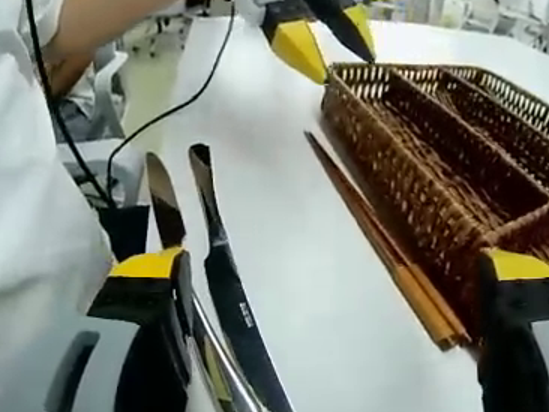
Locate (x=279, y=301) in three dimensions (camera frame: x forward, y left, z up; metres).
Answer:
(0.179, -0.002, -0.056)

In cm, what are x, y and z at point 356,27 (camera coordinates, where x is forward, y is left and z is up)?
(21.8, -6.3, 14.0)

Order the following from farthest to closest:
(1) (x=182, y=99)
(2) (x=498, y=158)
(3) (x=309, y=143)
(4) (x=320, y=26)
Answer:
(4) (x=320, y=26), (1) (x=182, y=99), (3) (x=309, y=143), (2) (x=498, y=158)

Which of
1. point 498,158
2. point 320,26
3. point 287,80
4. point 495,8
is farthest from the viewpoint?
point 495,8

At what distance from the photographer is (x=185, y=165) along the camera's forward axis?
26.7 centimetres

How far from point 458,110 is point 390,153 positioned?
7.49 inches

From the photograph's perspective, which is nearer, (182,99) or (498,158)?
(498,158)

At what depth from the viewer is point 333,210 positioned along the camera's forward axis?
23.6 cm

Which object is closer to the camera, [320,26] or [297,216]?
[297,216]

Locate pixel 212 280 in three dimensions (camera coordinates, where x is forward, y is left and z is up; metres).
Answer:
(0.187, 0.038, -0.046)

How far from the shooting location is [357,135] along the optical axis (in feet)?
0.851

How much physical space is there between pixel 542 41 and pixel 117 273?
417.1cm

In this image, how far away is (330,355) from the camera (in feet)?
0.504

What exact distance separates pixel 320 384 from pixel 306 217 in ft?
0.398

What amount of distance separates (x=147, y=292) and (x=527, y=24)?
4064 mm

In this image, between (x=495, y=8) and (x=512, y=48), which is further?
(x=495, y=8)

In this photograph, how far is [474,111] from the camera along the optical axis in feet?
0.967

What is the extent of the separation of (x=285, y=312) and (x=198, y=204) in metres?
0.105

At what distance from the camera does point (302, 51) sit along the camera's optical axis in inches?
7.12

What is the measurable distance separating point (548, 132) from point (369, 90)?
0.229m

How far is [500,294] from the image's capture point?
7.7cm

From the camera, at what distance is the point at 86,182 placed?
0.415 meters

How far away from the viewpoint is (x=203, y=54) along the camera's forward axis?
19.77 inches
